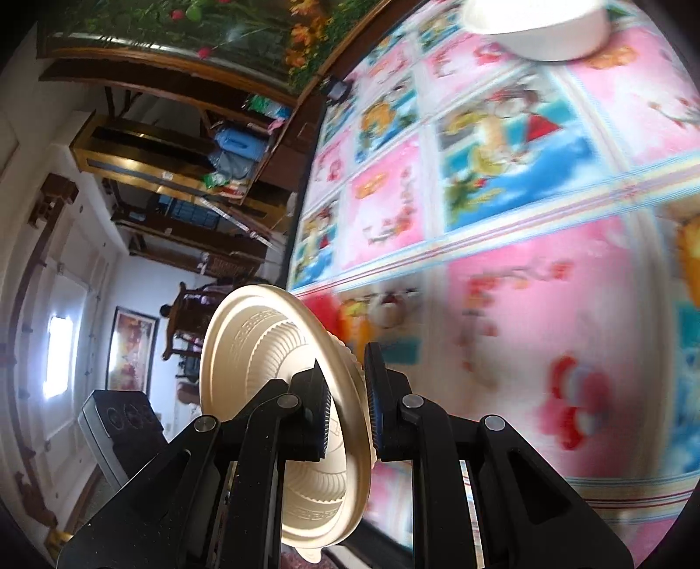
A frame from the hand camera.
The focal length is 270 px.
[request] Tell me the distance from the camera to point <159, 370>.
[A] 3.8 m
[B] 5.9 m
[reply] [A] 3.8 m
[request] Tell me how far into the scene point <241, 276> sits, measured from the camera.
[A] 2.7 m
[B] 6.0 m
[C] 4.0 m
[reply] [C] 4.0 m
[request] Quick one: point <190, 201> or point <290, 136>, which is farther out from the camera?
[A] point <290, 136>
[B] point <190, 201>
[reply] [B] point <190, 201>
[request] How far is point <278, 189> from me, looking through this camera?
[A] 1.2 m
[B] 2.1 m
[C] 6.4 m
[D] 3.6 m
[reply] [B] 2.1 m
[request] hey which is further back, point <450, 435> or point <182, 226>
[A] point <182, 226>
[B] point <450, 435>
[reply] [A] point <182, 226>
[request] Point <190, 201> is how far from point <450, 435>?
[A] 5.1 m
[B] 2.6 m
[reply] [B] 2.6 m
